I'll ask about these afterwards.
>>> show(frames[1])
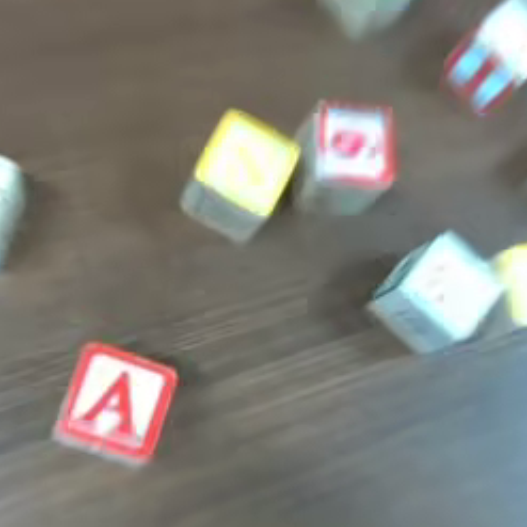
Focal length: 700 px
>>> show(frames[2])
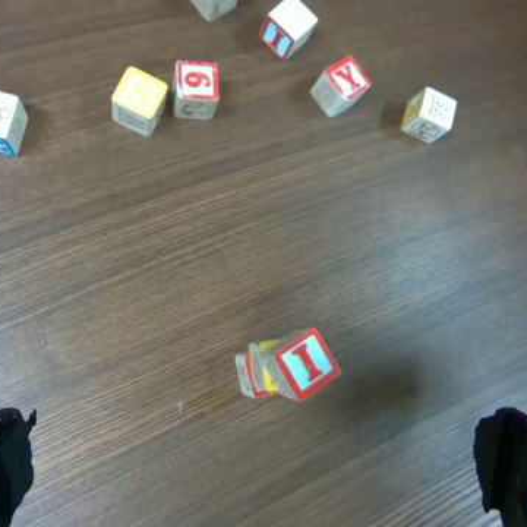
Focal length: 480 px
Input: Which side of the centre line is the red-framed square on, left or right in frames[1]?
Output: left
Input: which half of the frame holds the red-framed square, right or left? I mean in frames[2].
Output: left
